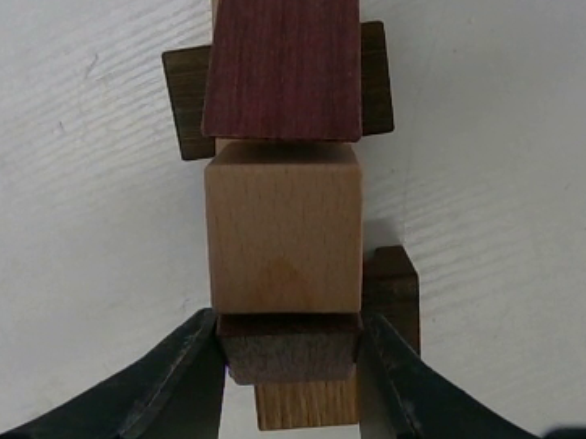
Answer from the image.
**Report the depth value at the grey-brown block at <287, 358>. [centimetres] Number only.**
13.9

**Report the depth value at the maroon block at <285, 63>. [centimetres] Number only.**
12.3

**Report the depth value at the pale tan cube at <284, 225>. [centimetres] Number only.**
12.0

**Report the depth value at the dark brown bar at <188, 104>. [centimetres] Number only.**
17.0

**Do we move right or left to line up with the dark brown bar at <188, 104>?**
left

